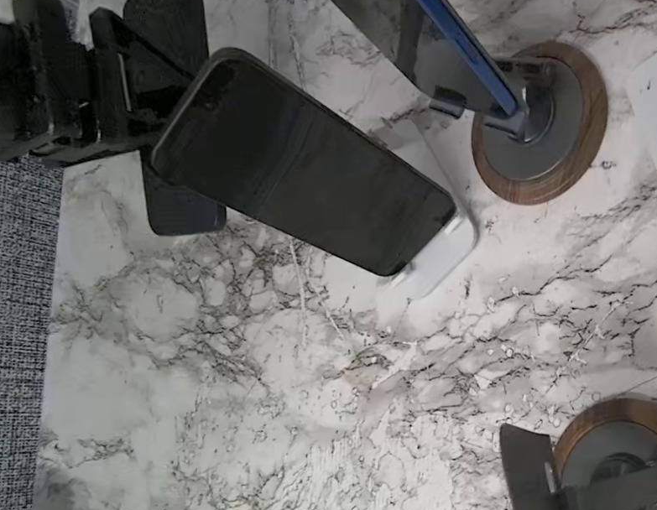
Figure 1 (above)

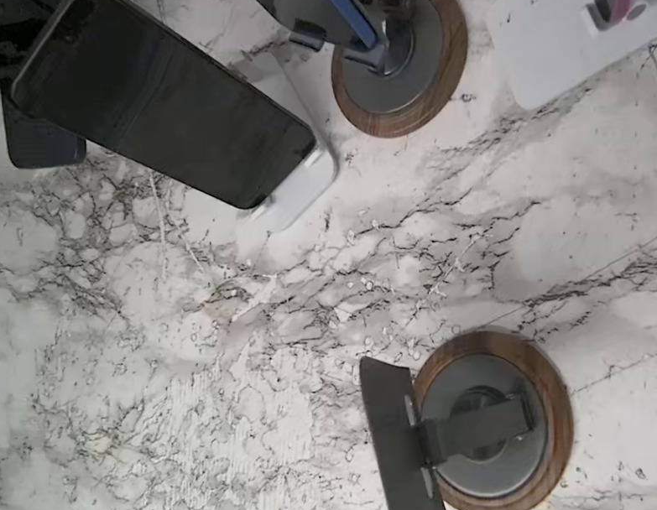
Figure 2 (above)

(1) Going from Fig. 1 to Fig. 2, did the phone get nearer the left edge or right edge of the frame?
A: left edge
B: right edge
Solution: A
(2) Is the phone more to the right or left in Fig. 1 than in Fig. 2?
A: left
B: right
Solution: B
